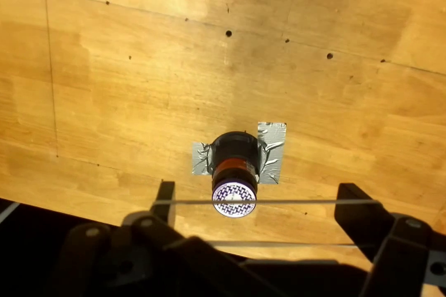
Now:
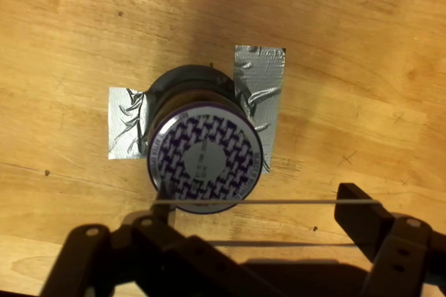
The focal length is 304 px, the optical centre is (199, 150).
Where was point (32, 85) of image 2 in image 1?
[155, 141]
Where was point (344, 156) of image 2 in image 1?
[322, 177]
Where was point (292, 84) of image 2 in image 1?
[290, 140]
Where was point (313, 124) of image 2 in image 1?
[303, 160]
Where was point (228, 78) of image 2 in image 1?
[254, 138]
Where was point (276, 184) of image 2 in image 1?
[282, 190]
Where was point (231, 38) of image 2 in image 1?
[256, 118]
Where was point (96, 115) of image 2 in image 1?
[186, 154]
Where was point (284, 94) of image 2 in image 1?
[286, 145]
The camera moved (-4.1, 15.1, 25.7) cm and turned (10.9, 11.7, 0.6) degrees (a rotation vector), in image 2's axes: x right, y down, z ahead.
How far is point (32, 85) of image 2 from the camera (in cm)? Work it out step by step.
Same point in image 1: (155, 141)
Lens distortion: small
With the camera's turn undone = (155, 141) rotated by (-10.9, -11.7, -0.6) degrees = (88, 201)
Shift in y = 201 − 85 = 116 px
Pixels from centre = 201 − 150 = 51 px
Depth = (focal length × move down − pixels from centre × move ahead) / shift = (304 × 15.1 − 51 × 25.7) / 116 = (4590.4 − 1310.7) / 116 = 3279.7 / 116 = 28.3 cm
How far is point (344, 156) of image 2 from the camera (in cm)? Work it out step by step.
Same point in image 1: (322, 177)
Lens distortion: small
With the camera's turn undone = (322, 177) rotated by (-10.9, -11.7, -0.6) degrees = (258, 233)
Shift in x = 258 − 344 = -86 px
Pixels from centre = 258 − 199 = 59 px
Depth = (focal length × move right − pixels from centre × move ahead) / shift = (304 × (-4.1) − 59 × 25.7) / (-86) = (-1246.4 − 1516.3) / (-86) = -2762.7 / (-86) = 32.1 cm
